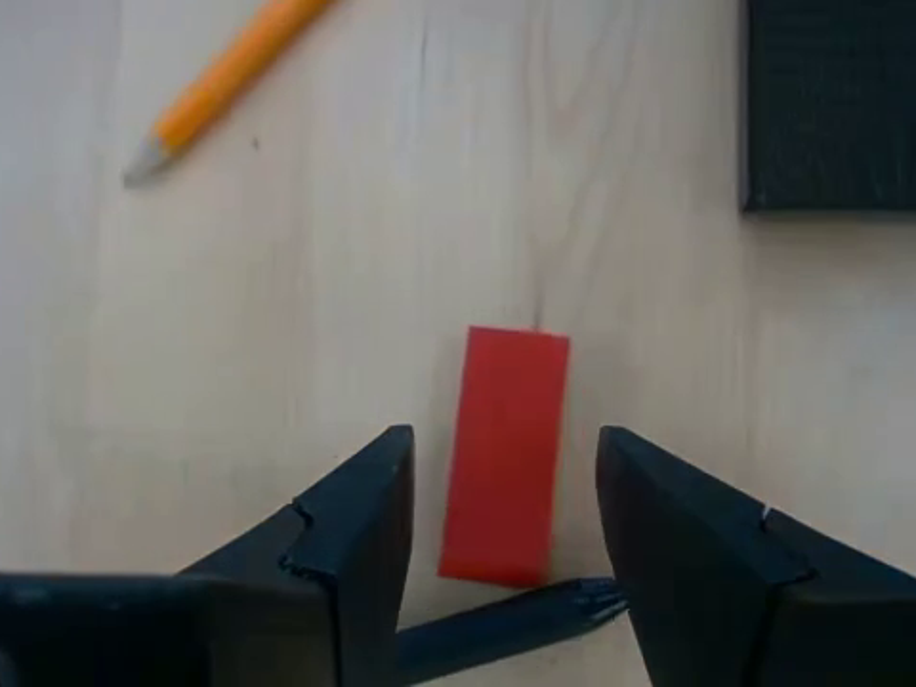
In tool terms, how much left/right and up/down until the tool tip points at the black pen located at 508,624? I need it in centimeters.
right by 0.4 centimetres and down by 3.6 centimetres
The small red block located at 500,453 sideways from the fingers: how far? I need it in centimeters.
right by 0.3 centimetres
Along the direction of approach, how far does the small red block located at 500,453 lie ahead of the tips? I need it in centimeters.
1.2 centimetres
